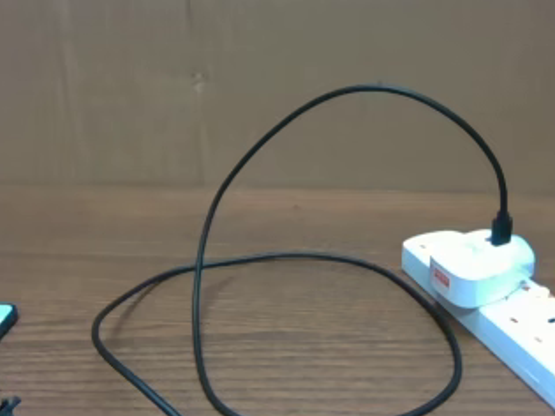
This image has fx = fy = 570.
which is nearer, point (210, 9) or point (281, 409)
Reply in plain English.
Answer: Point (281, 409) is closer.
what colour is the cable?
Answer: black
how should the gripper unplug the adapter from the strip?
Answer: Grip the body of the adapter and pull it straight out rather than tugging on the cord.
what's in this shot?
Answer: A looped cable runs across a wood-grain surface to a plug-in adapter on a power strip, with parts of other objects at the left edge.
The brown wall at (303, 39) — depth in centimeters? Reply in plain English.
Answer: Around 57.4 centimeters.
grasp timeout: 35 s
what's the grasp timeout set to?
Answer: 35 seconds
